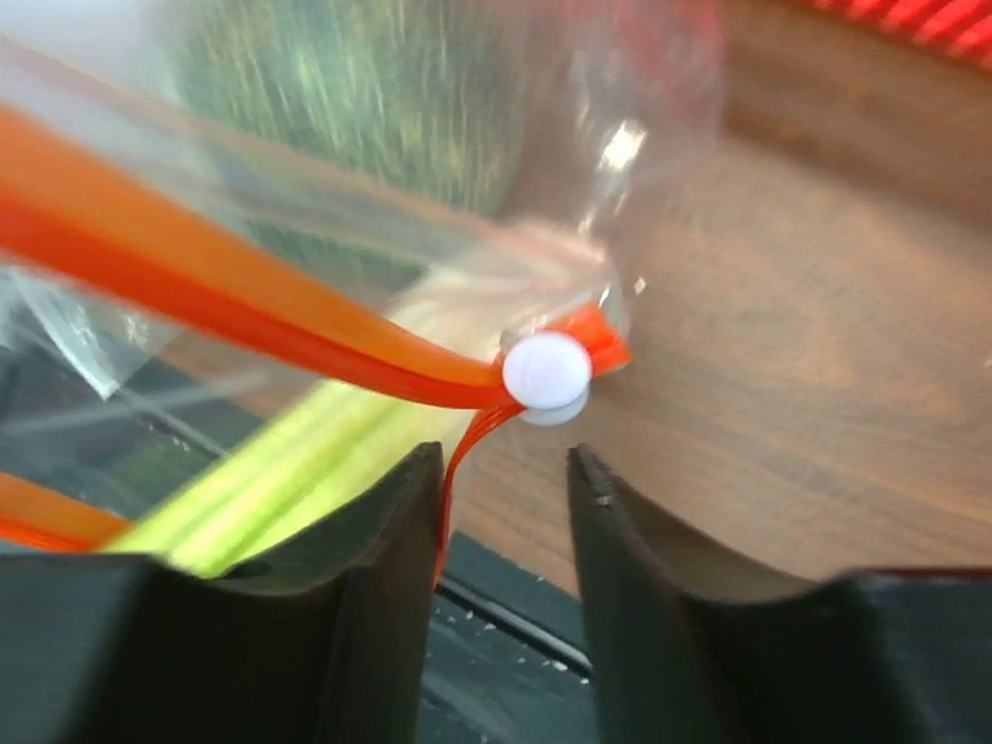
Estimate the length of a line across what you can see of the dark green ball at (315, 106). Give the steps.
Physical size ~ 17.5 cm
Edges: (188, 106), (521, 106)
Size in pixels = 521 - 188 = 333 px
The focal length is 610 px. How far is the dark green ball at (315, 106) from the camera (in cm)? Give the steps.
Depth = focal length * physical size / size in pixels = 610 * 17.5 / 333 = 32.1 cm
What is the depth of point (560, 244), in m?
0.298
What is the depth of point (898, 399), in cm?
28.6
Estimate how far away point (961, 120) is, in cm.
26.6
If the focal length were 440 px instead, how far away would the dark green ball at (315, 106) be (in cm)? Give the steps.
Depth = focal length * physical size / size in pixels = 440 * 17.5 / 333 = 23.1 cm
